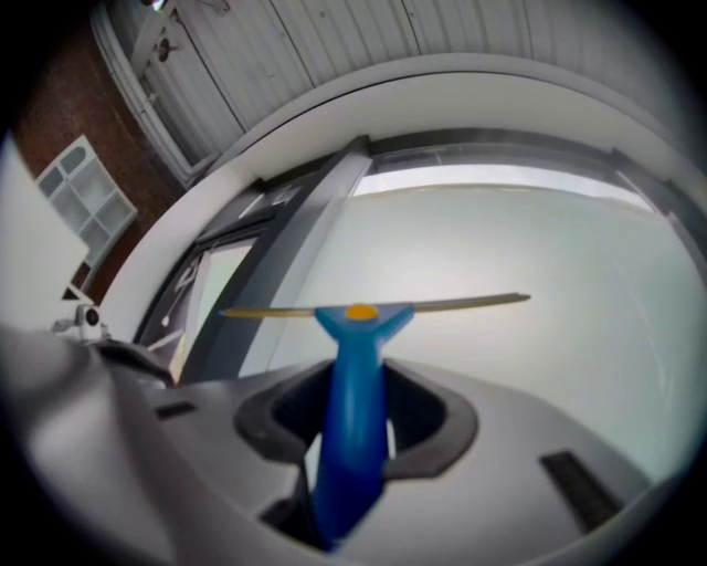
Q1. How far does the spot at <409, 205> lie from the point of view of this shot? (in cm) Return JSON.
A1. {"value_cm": 42.9}

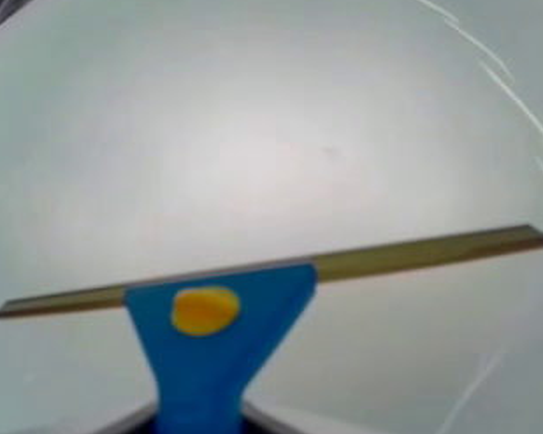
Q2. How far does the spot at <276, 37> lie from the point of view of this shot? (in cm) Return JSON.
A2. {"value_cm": 20.4}

